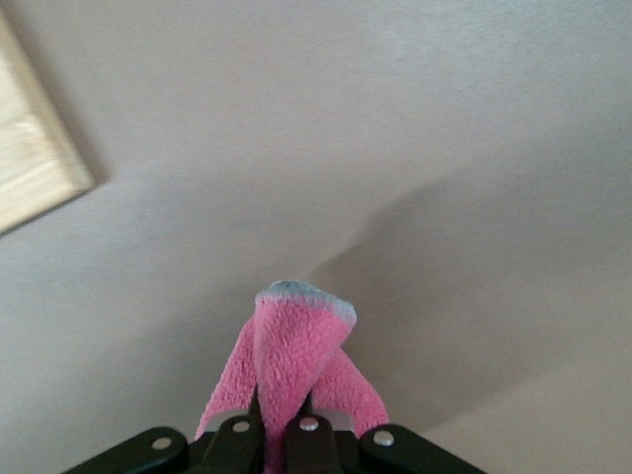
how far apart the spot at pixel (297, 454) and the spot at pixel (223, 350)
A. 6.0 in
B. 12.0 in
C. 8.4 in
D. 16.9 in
A.
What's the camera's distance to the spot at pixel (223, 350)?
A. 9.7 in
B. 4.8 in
A.
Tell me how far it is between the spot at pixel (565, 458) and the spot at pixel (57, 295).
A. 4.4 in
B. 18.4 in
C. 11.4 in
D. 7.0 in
C.
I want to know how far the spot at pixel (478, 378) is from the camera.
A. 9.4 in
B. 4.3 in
A.
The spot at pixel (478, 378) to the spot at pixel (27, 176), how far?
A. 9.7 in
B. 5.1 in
A.
